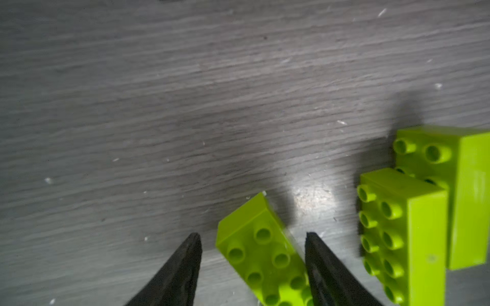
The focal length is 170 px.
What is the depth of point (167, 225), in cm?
10.1
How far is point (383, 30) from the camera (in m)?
0.093
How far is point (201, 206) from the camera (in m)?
0.101
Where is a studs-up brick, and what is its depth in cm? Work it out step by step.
Location: (261, 254)
Endpoints: (240, 276), (293, 245)
Span in pixels = √((293 − 240)² + (276 − 245)²) = 61 px
Actual span ≈ 2.9 cm
Distance = focal length × actual span / span in pixels = 170 × 2.9 / 61 = 8.1 cm
